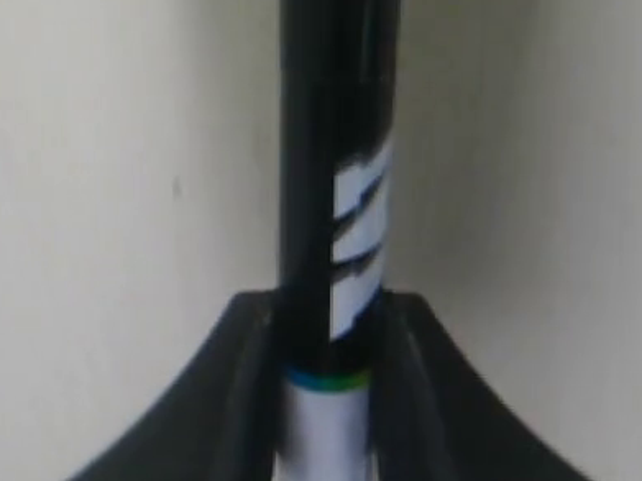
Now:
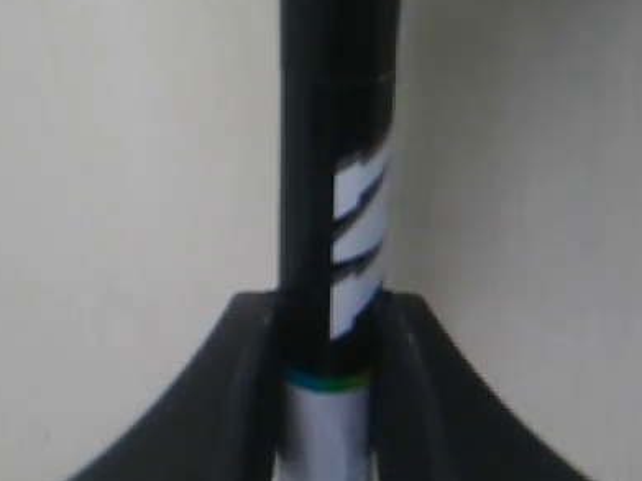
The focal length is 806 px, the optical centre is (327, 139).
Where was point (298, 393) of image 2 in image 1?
moved
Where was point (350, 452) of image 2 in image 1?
moved
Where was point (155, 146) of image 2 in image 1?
out of view
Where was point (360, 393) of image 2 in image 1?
moved
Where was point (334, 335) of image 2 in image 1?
moved
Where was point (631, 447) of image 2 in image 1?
out of view
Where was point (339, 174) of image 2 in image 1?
moved
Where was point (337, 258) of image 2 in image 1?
moved
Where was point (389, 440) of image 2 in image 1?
on the gripper
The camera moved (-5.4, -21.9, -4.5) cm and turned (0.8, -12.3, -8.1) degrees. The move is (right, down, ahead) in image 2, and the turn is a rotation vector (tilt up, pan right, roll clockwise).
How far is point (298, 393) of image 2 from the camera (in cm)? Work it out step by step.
Same point in image 1: it moved, so can't triangulate
Depth ≈ 10.3 cm
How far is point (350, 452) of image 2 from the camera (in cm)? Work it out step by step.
Same point in image 1: it moved, so can't triangulate
Depth ≈ 10.7 cm
